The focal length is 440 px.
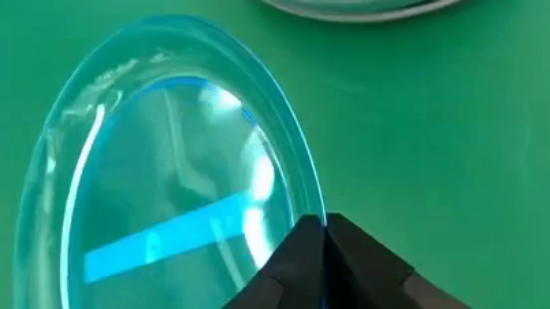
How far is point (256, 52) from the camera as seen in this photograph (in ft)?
1.064

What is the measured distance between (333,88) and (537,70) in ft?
0.397

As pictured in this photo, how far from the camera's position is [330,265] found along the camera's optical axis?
0.087 meters

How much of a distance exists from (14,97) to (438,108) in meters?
0.338

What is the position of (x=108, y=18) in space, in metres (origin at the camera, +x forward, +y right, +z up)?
(0.391, -0.147, 0.120)

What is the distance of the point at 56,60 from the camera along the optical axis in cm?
38.2

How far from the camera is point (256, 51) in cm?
32.5

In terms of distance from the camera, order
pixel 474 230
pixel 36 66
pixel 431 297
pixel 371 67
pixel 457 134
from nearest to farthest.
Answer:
pixel 431 297 < pixel 474 230 < pixel 457 134 < pixel 371 67 < pixel 36 66

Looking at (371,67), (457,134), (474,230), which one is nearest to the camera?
(474,230)

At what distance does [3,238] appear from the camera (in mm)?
306

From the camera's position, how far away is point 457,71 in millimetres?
272

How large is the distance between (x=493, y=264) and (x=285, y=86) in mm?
167

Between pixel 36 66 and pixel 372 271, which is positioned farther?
pixel 36 66

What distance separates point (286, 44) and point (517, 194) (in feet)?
0.591

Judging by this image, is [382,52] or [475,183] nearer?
[475,183]

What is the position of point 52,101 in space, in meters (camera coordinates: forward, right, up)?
(0.358, -0.180, 0.043)

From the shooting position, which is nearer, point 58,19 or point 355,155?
point 355,155

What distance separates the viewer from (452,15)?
0.963 ft

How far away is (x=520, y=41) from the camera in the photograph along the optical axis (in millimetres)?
271

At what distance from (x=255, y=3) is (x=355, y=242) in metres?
0.297

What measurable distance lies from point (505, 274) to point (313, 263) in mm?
176

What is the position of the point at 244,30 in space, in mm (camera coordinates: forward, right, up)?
(338, -24, 94)

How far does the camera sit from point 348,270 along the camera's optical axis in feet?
0.254
